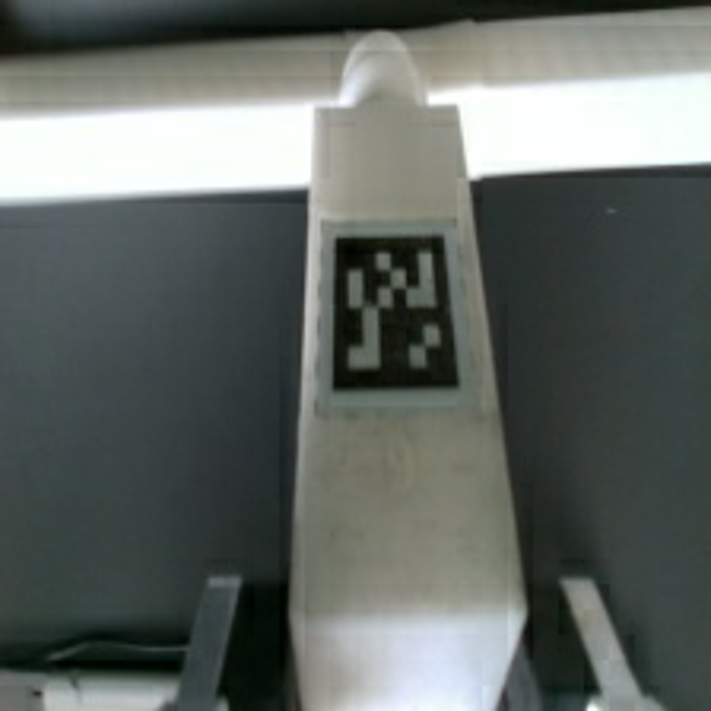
Prompt: is the point at (576, 207) nearer to camera compared to the point at (515, 503)
A: No
B: Yes
Response: B

Prompt: Distance of the point at (84, 604) from the lens?
A: 114 centimeters
B: 22 centimeters
C: 66 centimeters
D: 39 centimeters
Response: D

Prompt: Do you think the point at (23, 318) or the point at (541, 119) is closer to the camera?
A: the point at (23, 318)
B: the point at (541, 119)
Response: B

Prompt: The point at (195, 144) is how far from the camera?
A: 19 centimeters
B: 37 centimeters
Response: A

